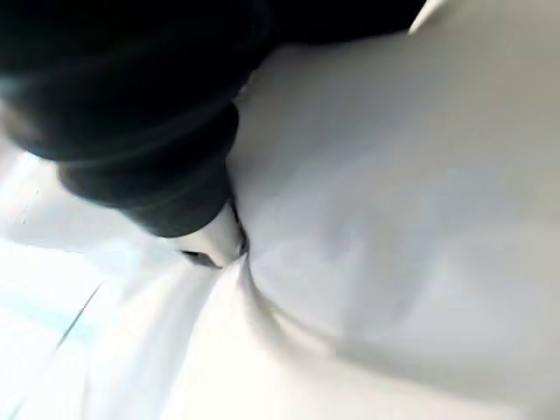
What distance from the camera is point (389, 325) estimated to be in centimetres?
9.6

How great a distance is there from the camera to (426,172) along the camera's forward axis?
0.302 feet

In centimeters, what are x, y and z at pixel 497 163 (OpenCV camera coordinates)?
(7.5, -1.9, 8.8)

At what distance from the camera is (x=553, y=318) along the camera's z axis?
0.247 feet

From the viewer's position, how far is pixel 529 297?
3.10 inches

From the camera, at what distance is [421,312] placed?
0.299 feet

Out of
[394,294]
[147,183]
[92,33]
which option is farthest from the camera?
[394,294]

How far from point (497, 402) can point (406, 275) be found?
4.5 cm

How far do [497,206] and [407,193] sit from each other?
0.028 metres

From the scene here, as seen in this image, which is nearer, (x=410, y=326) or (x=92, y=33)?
(x=92, y=33)

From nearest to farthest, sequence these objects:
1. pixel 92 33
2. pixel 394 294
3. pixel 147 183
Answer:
pixel 92 33 < pixel 147 183 < pixel 394 294

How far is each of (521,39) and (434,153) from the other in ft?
0.154

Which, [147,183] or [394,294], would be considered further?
[394,294]

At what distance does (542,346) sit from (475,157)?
0.060 meters

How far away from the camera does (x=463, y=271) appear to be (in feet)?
0.283

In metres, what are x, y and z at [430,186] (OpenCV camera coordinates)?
(0.054, -0.012, 0.091)

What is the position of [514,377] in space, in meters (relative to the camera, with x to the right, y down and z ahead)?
(0.073, 0.047, 0.078)

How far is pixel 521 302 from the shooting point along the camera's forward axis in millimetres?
80

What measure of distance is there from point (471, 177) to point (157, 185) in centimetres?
9.9

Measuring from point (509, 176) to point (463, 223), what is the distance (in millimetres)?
21

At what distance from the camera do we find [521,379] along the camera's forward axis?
0.251 ft

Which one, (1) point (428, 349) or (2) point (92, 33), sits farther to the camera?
(1) point (428, 349)

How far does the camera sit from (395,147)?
0.305 feet
